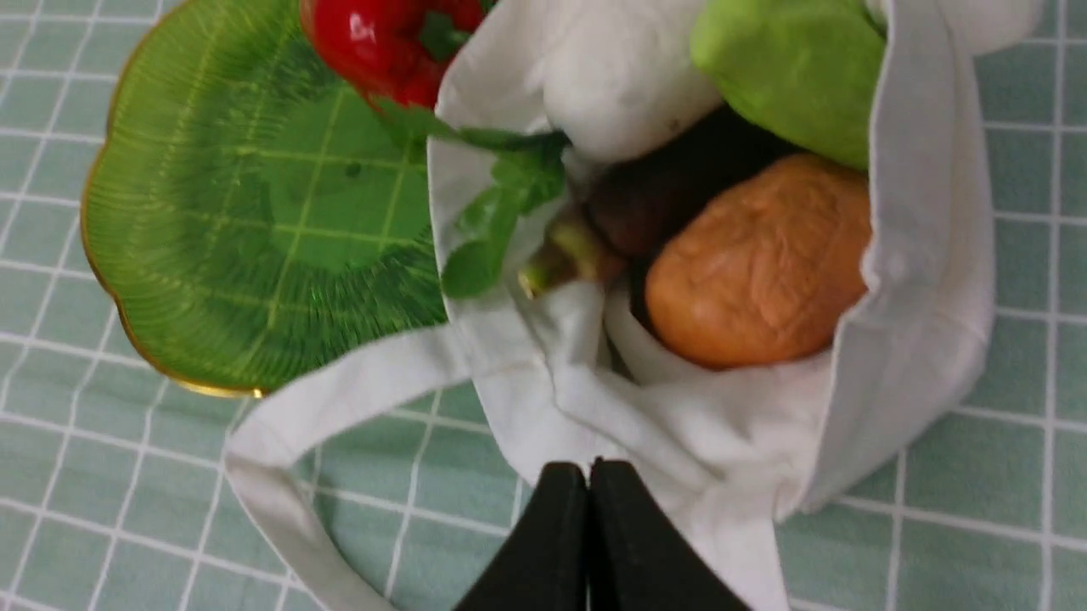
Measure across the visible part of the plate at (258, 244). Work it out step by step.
Actual size ≈ 15.8 cm
Opposite edges: (87, 253), (386, 132)
Apparent size = √((386 - 87)² + (253 - 132)²) = 323 px
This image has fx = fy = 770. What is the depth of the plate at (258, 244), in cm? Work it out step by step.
Distance = focal length · actual size / apparent size = 770 · 15.8 / 323 = 37.7 cm
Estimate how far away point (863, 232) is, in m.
0.27
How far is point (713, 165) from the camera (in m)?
0.30
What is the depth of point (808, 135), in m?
0.26
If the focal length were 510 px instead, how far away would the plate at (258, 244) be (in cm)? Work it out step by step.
Distance = focal length · actual size / apparent size = 510 · 15.8 / 323 = 24.9 cm
